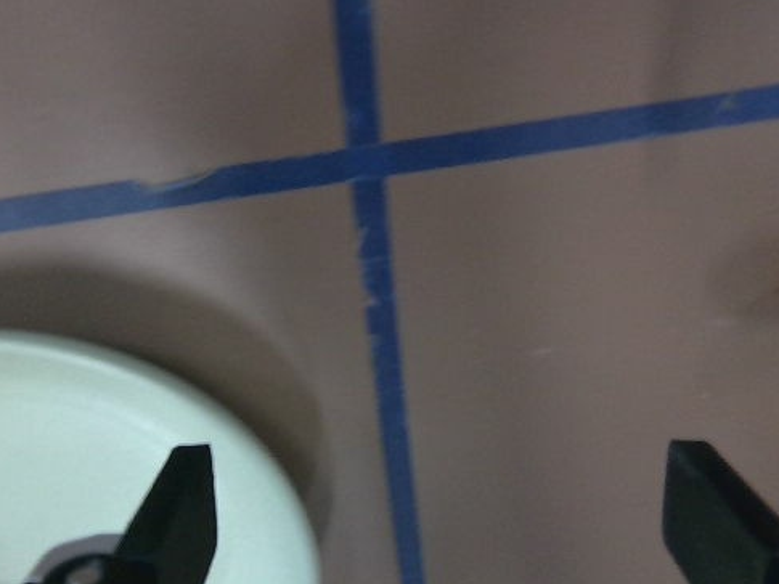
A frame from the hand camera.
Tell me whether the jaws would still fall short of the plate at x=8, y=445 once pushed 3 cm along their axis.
Yes
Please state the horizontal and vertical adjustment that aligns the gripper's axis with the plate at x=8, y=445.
Left 13.2 cm; down 3.0 cm
